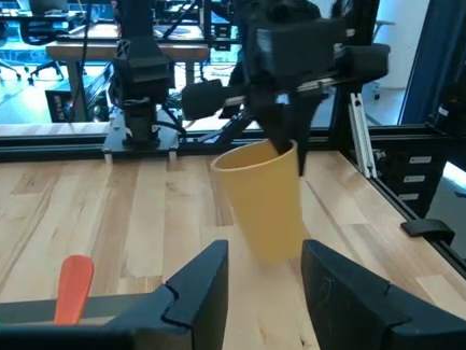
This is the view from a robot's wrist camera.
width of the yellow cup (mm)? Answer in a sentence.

The real-world width of the yellow cup is close to 64 mm.

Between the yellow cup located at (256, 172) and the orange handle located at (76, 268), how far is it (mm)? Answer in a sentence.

The Euclidean distance from the orange handle located at (76, 268) to the yellow cup located at (256, 172) measures 157 mm.

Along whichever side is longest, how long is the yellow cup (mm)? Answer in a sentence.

The actual length of the yellow cup is close to 120 mm.

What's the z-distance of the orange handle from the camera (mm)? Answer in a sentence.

The distance between the lens and the orange handle is 210 mm.

